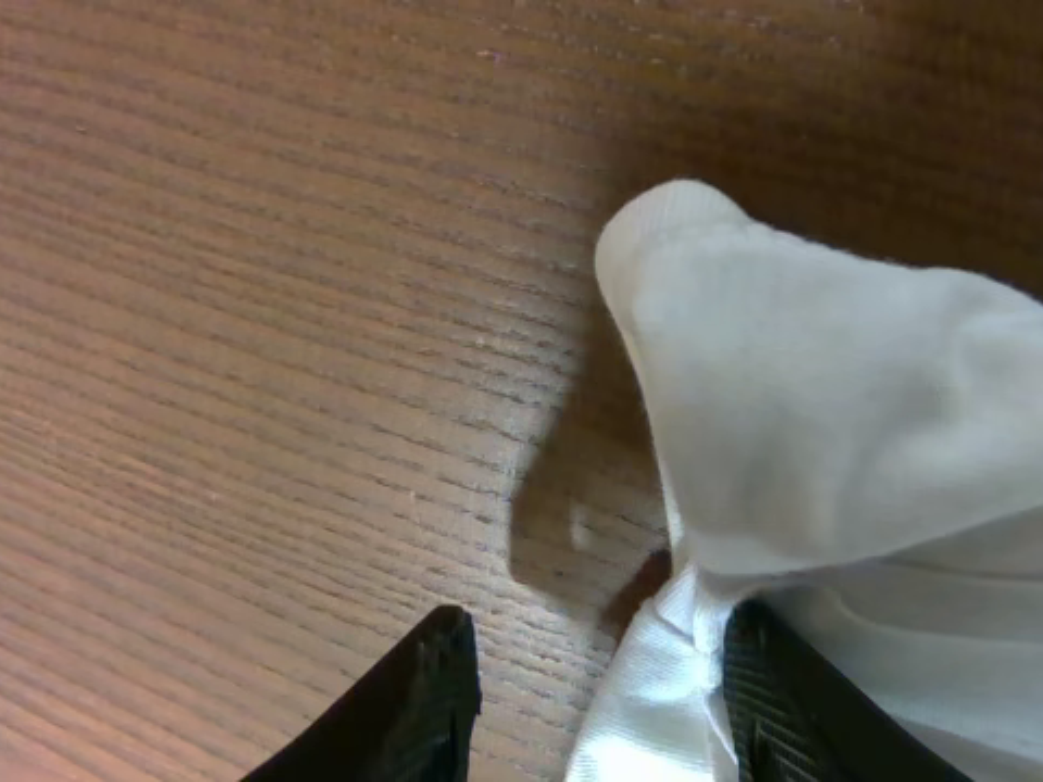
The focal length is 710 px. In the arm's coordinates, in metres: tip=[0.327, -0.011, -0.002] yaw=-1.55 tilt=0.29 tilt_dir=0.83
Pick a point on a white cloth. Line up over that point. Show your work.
White cloth: at (976, 468)
Going straight down, the gripper lands at: (614, 596)
Offset right in the image ≈ 0.044 m
Offset up in the image ≈ 0.028 m
Image right, in the arm's axes = (cos(yaw), sin(yaw)) = (cos(-1.55), sin(-1.55)) = (0.021, -1.000)
Image up, in the arm's axes = (-sin(yaw), cos(yaw)) = (1.000, 0.021)
Move = offset right * image right + offset up * image up = 0.044 * (0.021, -1.000) + 0.028 * (1.000, 0.021) = (0.029, -0.043) m
New position = tip + move = (0.327, -0.011) + (0.029, -0.043) = (0.356, -0.054) m
Length of the move = sqrt(0.029^2 + (-0.043)^2) = 0.052 m
Lined up before moving (within 0.02 m)? 0.052 >= 0.02, so no
